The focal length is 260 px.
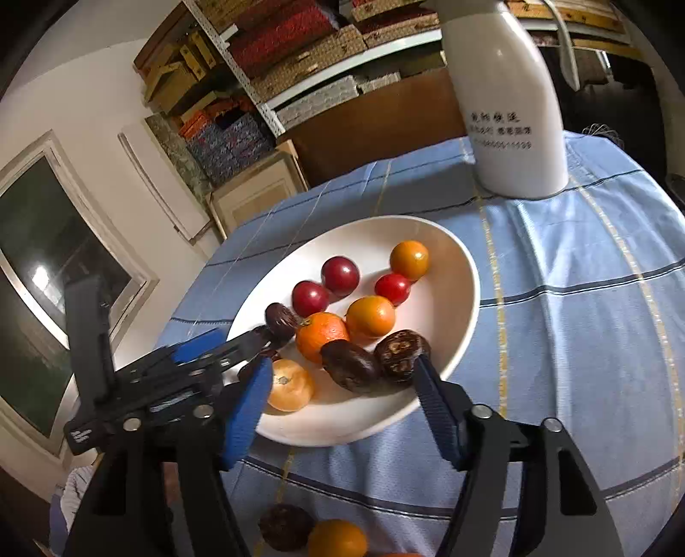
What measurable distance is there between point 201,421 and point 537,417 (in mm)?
182

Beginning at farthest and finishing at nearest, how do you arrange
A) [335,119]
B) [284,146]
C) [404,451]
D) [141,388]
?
[284,146] > [335,119] > [404,451] > [141,388]

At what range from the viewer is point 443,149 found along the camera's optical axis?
0.446 meters

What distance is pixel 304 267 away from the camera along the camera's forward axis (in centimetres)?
33.2

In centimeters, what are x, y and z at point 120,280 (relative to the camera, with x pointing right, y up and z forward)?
(-117.6, 6.2, 101.5)

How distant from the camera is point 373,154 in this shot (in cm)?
101.9

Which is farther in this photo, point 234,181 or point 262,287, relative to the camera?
point 234,181

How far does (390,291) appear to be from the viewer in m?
0.224

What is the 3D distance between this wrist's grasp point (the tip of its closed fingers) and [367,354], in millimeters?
46

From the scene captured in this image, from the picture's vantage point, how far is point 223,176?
1.358m

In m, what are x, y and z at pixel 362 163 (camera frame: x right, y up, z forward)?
(0.080, 0.562, 1.060)

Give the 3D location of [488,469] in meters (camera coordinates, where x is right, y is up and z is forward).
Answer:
(0.037, -0.046, 0.049)

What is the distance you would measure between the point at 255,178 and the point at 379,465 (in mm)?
1321

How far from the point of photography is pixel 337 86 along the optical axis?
0.877 meters

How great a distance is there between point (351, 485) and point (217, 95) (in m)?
1.744

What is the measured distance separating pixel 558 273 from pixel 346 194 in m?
0.406

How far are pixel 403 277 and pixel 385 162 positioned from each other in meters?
0.405

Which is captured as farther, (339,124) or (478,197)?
(339,124)

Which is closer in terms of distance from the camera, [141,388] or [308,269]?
[141,388]

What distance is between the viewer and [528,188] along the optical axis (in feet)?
0.801

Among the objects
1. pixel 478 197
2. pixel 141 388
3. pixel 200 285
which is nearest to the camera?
pixel 141 388

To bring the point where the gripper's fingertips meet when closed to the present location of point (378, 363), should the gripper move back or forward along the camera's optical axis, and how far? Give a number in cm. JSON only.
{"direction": "forward", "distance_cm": 4.5}

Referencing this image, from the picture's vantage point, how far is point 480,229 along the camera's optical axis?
26.2cm

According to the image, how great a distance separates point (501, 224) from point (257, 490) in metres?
0.359

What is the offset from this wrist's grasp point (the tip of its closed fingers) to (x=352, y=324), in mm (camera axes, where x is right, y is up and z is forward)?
(5, 11, 82)

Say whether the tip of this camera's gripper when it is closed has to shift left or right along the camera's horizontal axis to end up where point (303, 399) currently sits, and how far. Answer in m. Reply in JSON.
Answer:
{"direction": "left", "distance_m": 0.033}

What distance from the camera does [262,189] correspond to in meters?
1.203
